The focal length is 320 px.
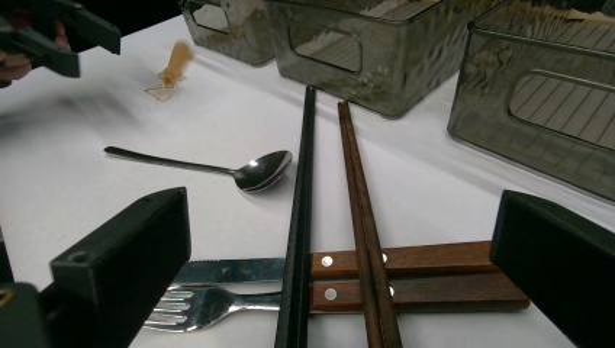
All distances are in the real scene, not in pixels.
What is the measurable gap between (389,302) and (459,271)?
0.130 feet

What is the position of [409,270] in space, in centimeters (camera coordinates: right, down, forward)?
(5.0, 4.7, 15.4)

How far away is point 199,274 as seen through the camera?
172 mm

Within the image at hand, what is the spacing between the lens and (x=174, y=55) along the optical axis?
38.9cm

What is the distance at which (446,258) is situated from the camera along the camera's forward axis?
0.15 m

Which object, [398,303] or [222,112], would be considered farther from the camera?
[222,112]

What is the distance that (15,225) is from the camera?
0.23 meters

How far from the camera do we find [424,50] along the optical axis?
22.9cm

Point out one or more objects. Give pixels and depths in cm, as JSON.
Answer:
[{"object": "utensil", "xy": [174, 61], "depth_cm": 38.2}, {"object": "wooden knife handle", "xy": [437, 260], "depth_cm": 15.3}, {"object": "chopsticks", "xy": [305, 180], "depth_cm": 21.2}, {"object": "spoon", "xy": [250, 173], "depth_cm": 22.0}]

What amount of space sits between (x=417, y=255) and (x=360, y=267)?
0.095 ft

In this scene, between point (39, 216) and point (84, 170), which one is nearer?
point (39, 216)

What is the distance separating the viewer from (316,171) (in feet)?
0.73

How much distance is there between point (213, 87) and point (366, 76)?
175mm

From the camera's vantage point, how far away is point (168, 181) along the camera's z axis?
0.24 m

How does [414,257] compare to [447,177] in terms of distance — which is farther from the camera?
[447,177]

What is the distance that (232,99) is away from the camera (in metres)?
0.31

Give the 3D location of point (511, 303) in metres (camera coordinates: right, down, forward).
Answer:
(0.090, 0.057, 0.138)

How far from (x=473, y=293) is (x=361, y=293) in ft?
0.16
